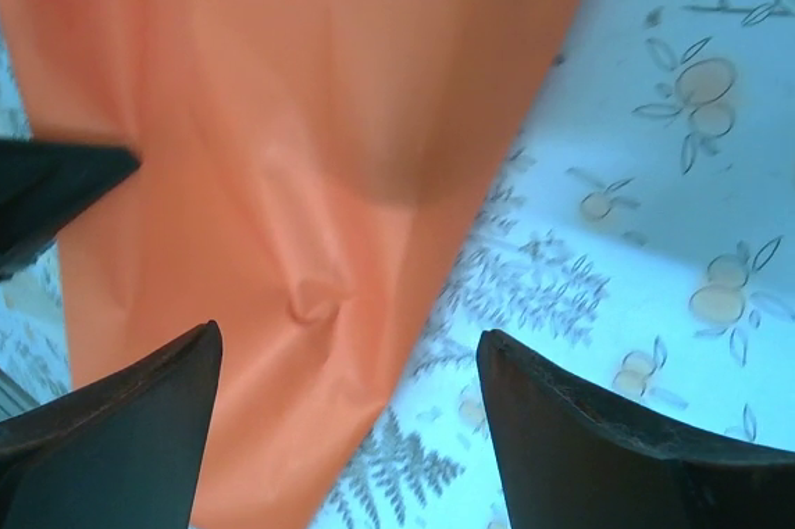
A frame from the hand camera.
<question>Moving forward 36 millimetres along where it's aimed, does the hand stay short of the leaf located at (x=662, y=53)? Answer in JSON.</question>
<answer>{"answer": true}</answer>
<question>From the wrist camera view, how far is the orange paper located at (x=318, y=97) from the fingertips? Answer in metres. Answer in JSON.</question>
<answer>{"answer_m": 0.105}</answer>
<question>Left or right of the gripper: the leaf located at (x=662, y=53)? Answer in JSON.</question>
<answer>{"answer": "right"}</answer>
